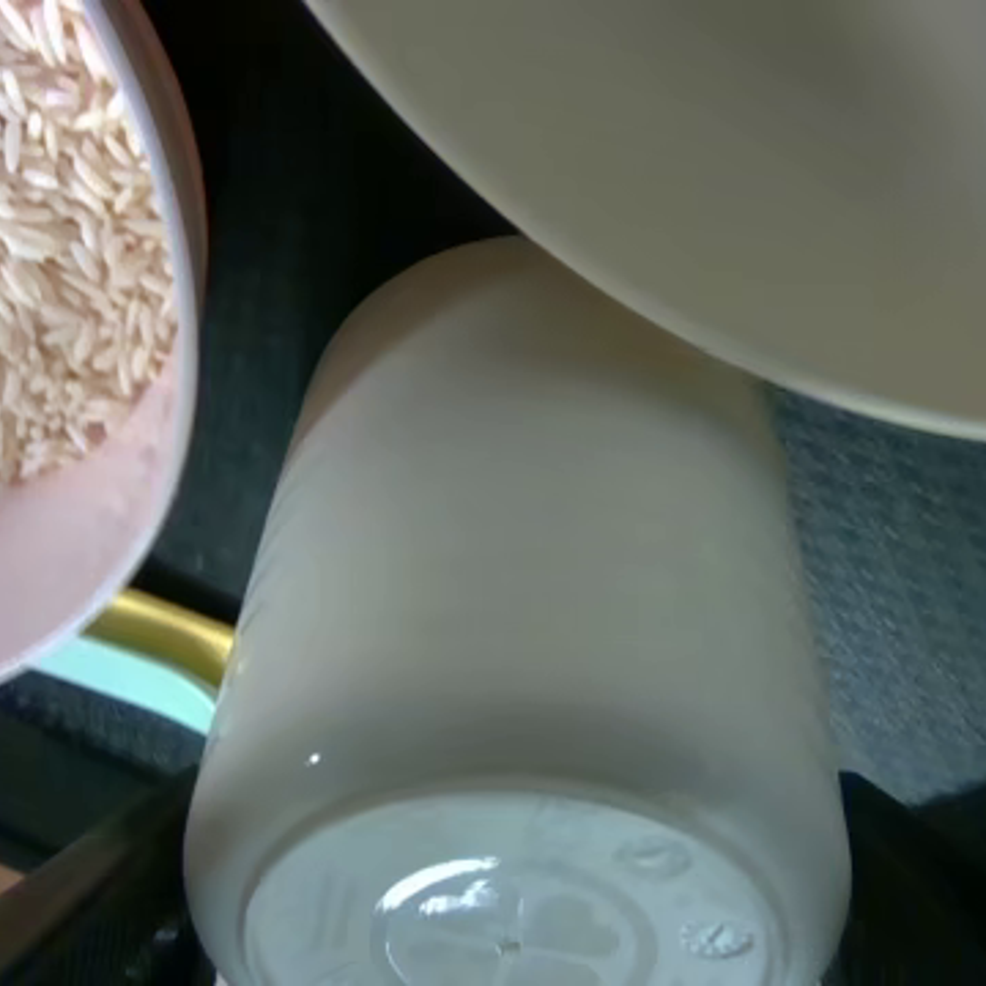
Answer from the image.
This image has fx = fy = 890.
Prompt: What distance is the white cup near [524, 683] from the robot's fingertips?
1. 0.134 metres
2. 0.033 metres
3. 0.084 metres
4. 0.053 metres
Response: 2

